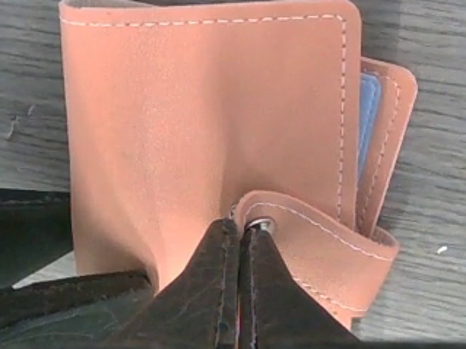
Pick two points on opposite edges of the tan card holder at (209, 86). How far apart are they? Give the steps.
True span ≈ 8.0 cm
Opposite edges: (70, 162), (395, 162)
Span in pixels = 395 - 70 = 325 px
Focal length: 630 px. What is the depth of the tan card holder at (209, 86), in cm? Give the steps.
Depth = focal length · true span / span in pixels = 630 · 8.0 / 325 = 15.5 cm
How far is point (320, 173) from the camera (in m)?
0.144
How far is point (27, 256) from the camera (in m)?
0.170
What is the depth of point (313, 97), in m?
0.138
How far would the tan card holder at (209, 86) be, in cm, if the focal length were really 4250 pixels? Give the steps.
Depth = focal length · true span / span in pixels = 4250 · 8.0 / 325 = 104.6 cm
